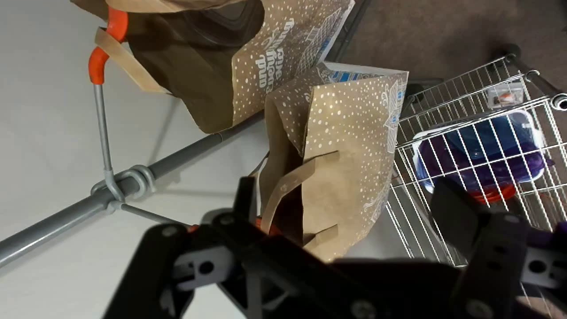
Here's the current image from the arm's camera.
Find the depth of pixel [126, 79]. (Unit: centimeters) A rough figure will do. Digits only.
81

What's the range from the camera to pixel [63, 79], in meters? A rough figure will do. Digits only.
0.70

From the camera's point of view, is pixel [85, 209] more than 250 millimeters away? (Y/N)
Y.

